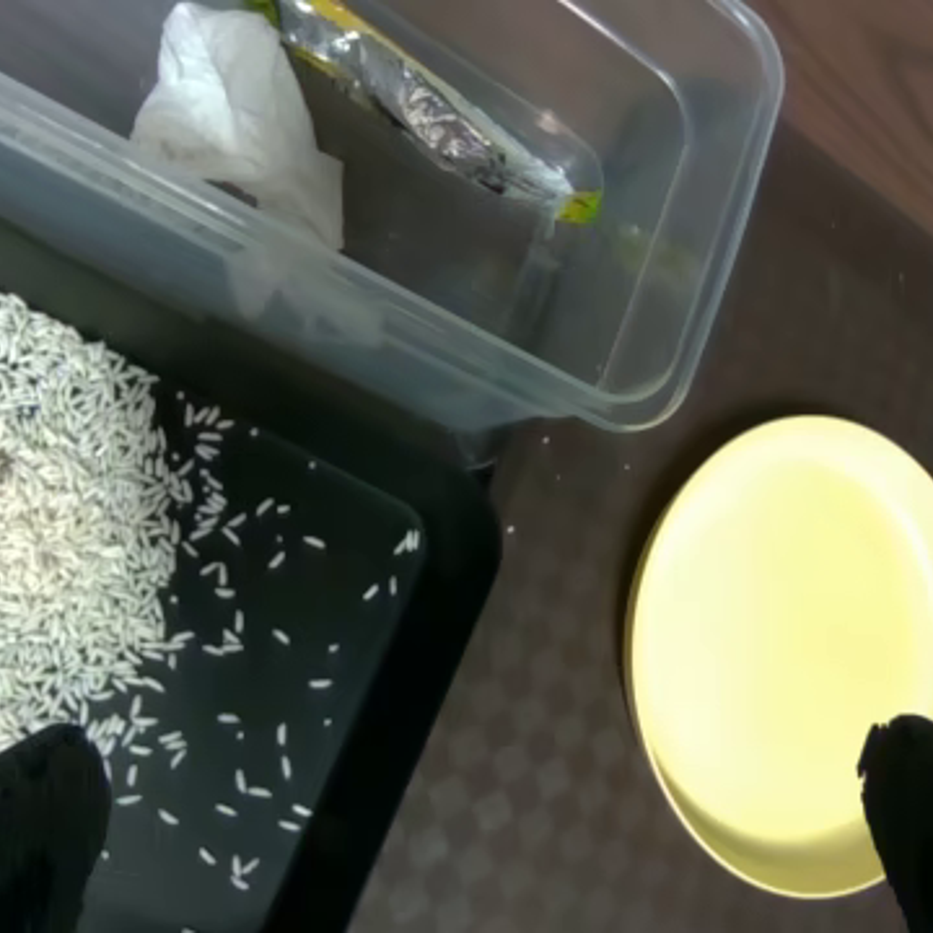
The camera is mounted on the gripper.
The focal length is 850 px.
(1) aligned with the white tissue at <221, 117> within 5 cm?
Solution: no
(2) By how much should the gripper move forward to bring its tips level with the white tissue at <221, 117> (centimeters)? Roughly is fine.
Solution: The white tissue at <221, 117>: 20 cm.
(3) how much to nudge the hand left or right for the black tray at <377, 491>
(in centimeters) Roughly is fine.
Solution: Maybe 3 cm left.
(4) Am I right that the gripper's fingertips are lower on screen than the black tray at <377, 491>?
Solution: Yes.
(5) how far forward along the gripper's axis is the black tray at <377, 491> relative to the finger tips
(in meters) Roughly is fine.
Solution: 0.18 m from the fingertips.
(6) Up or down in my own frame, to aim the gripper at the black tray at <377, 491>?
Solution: Go down.
